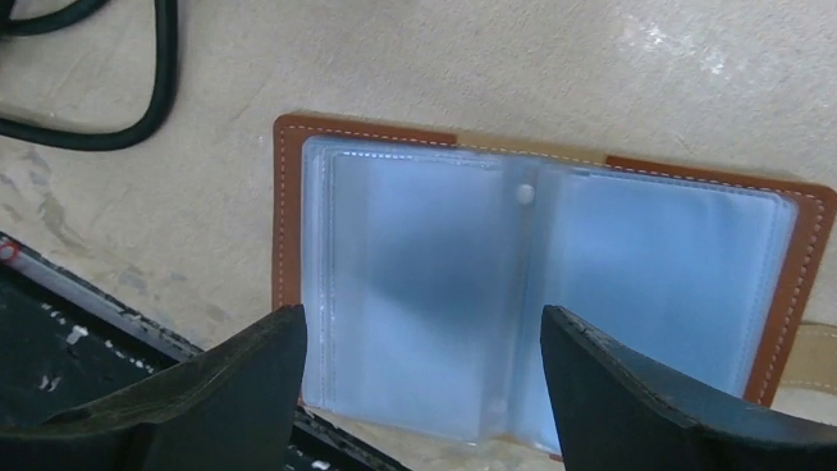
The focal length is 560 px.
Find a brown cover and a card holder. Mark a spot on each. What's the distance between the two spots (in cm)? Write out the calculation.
Brown cover: pixel (815, 199), depth ~ 15.0 cm
Card holder: pixel (447, 231), depth ~ 16.8 cm
Difference in the image plane ~ 10.1 cm
Depth difference = 16.8 - 15.0 = 1.8 cm
Total distance = sqrt(difference in the image plane**2 + depth difference**2) = sqrt(10.1**2 + 1.8**2) = 10.3 cm
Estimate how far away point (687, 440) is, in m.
0.07
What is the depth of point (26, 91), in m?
0.20
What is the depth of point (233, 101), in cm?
18.0
